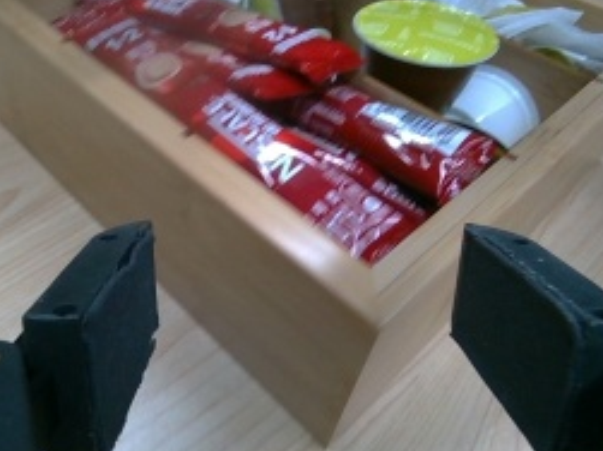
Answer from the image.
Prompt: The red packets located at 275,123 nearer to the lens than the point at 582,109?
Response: yes

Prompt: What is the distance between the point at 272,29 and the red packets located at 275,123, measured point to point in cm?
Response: 4.8

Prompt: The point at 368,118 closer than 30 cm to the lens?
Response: yes

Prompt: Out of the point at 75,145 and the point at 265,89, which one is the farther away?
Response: point at 75,145

